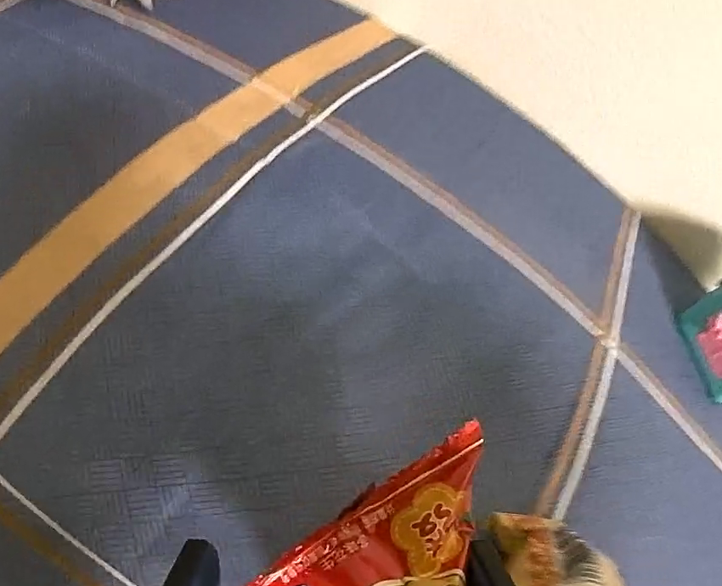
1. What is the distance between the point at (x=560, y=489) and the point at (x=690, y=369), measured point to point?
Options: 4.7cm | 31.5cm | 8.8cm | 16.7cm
16.7cm
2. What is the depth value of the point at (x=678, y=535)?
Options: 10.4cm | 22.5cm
22.5cm
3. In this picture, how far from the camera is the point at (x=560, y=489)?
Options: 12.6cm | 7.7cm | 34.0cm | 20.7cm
20.7cm
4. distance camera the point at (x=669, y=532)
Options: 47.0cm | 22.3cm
22.3cm
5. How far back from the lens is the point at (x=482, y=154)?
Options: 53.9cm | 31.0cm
31.0cm
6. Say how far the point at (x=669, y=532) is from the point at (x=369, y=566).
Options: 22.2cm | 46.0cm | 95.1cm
22.2cm
